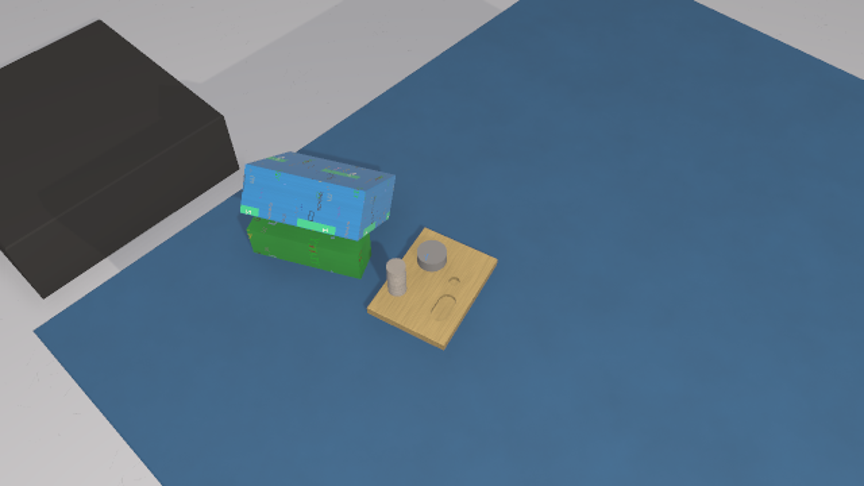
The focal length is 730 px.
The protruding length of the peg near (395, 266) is 0.037m.
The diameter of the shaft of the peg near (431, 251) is 0.029m.
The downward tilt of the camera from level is 53 deg.
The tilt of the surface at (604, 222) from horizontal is 0 deg.
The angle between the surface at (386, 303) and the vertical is 89 deg.
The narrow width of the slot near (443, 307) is 0.017m.
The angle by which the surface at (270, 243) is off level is 90 deg.
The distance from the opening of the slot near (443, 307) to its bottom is 0.004m.
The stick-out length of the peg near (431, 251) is 0.012m.
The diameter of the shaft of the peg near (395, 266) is 0.018m.
